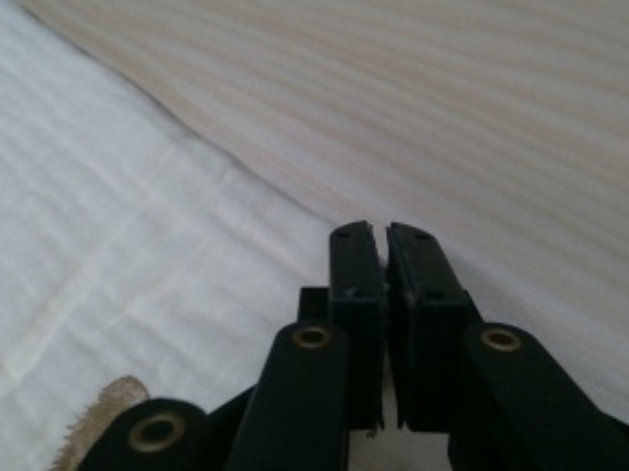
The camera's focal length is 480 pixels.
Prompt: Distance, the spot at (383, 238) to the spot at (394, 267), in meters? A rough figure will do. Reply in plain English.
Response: The Euclidean distance from the spot at (383, 238) to the spot at (394, 267) measures 0.02 m.

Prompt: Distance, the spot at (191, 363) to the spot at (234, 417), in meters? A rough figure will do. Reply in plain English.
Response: The Euclidean distance from the spot at (191, 363) to the spot at (234, 417) measures 0.05 m.

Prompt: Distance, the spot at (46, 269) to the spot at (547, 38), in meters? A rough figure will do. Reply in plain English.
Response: The Euclidean distance from the spot at (46, 269) to the spot at (547, 38) measures 0.16 m.

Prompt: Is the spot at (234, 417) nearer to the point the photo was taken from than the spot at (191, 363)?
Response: yes

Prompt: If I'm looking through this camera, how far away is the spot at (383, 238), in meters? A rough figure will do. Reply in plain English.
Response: The spot at (383, 238) appears at a camera distance of 0.11 m.

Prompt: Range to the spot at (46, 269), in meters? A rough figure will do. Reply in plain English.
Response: The depth of the spot at (46, 269) is 0.13 m.

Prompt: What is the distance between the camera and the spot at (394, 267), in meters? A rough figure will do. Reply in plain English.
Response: The spot at (394, 267) appears at a camera distance of 0.09 m.

